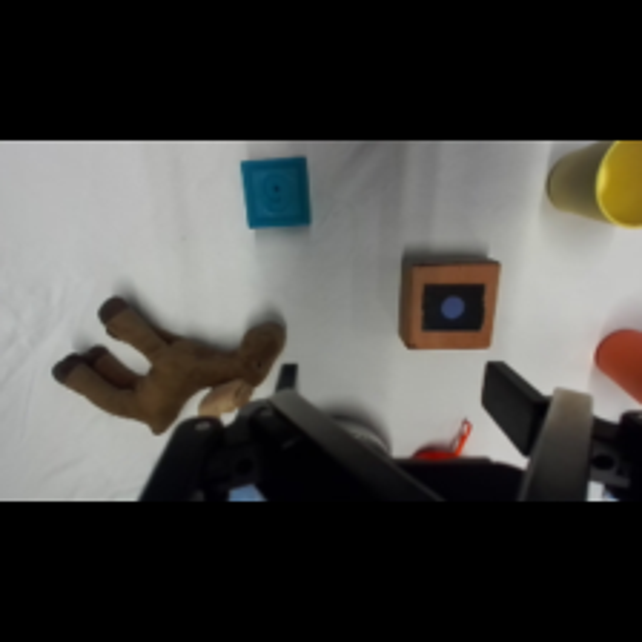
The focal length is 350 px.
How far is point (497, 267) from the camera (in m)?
0.330
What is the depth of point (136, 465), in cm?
44.0
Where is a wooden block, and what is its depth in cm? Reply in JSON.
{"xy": [445, 305], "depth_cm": 34.2}
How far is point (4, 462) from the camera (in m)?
0.438
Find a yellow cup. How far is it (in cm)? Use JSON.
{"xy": [580, 190], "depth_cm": 29.2}
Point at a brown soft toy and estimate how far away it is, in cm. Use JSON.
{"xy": [181, 368], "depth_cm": 34.9}
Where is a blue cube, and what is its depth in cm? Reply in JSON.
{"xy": [276, 193], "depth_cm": 30.1}
